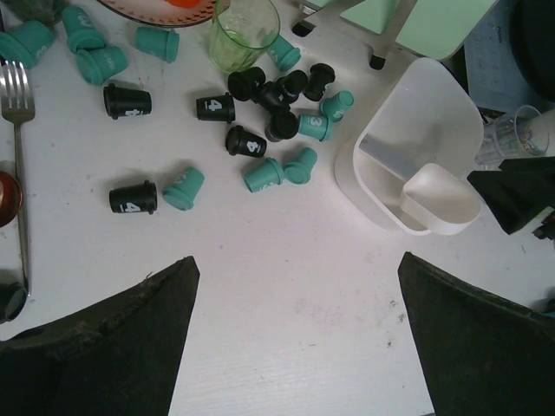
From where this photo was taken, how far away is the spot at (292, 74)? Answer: 414 mm
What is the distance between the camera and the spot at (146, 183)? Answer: 353 mm
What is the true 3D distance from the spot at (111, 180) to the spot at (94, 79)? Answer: 105 mm
